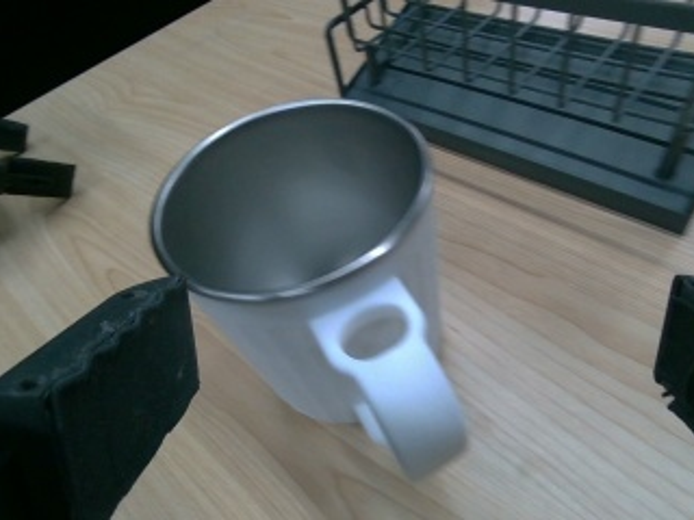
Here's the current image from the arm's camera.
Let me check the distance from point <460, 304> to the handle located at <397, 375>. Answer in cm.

11.6

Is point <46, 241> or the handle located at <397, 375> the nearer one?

handle located at <397, 375>

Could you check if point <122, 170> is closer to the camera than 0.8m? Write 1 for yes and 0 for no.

1

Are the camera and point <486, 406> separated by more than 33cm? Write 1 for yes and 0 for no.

0

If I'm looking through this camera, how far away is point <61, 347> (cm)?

6.6

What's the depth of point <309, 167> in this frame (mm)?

186

